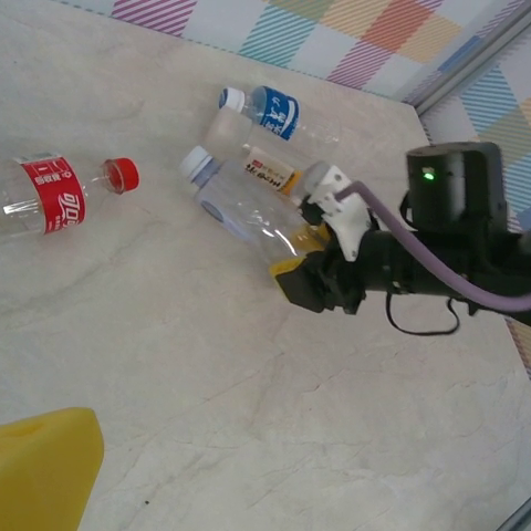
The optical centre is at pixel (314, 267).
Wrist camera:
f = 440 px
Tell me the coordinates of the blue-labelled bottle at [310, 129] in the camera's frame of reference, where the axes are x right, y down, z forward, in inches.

(-0.2, -7.9, 25.0)

